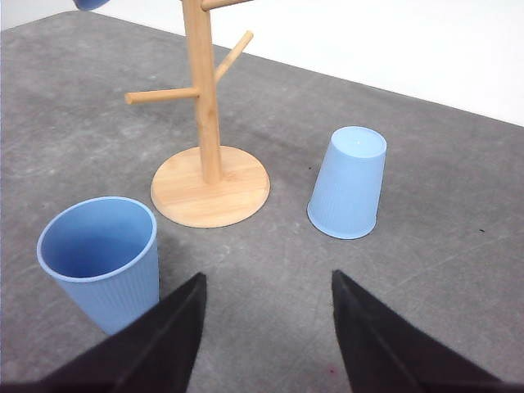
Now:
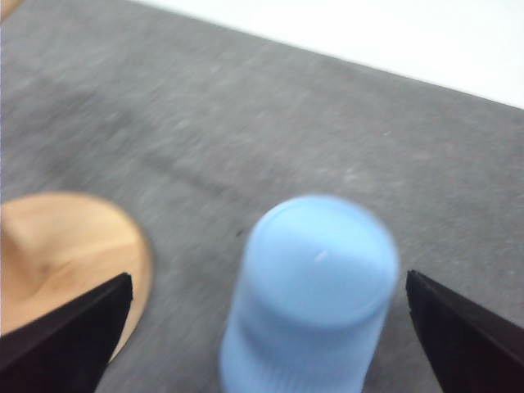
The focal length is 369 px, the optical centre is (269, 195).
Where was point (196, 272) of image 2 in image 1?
[290, 181]
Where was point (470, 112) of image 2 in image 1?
[444, 115]
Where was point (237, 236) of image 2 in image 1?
[309, 169]
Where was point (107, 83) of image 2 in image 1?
[223, 96]
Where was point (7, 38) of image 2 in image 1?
[154, 68]
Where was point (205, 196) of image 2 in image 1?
[289, 151]
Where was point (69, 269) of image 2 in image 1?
[232, 173]
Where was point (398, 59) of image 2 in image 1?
[400, 84]
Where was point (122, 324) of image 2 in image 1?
on the gripper
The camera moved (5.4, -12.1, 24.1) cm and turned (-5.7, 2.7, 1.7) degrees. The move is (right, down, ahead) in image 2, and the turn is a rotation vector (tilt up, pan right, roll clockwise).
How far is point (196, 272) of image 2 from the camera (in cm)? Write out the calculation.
Same point in image 1: (290, 181)
Lens distortion: small
Without the rotation = (290, 181) rotated by (5.7, -2.7, -1.7) degrees = (272, 144)
Shift in y = 144 - 272 = -128 px
Pixels from centre = 144 - 195 = -51 px
Depth = (focal length * move down - pixels from centre * move ahead) / shift = (369 * (-12.1) - (-51) * 24.1) / (-128) = (-4464.9 - (-1229.1)) / (-128) = -3235.8 / (-128) = 25.3 cm
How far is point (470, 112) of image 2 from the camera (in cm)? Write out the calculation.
Same point in image 1: (444, 115)
Lens distortion: small
Without the rotation = (444, 115) rotated by (5.7, -2.7, -1.7) degrees = (425, 73)
Shift in x = 425 - 470 = -45 px
Pixels from centre = 425 - 269 = 156 px
Depth = (focal length * move right - pixels from centre * move ahead) / shift = (369 * 5.4 - 156 * 24.1) / (-45) = (1992.6 - 3759.6) / (-45) = -1767 / (-45) = 39.3 cm
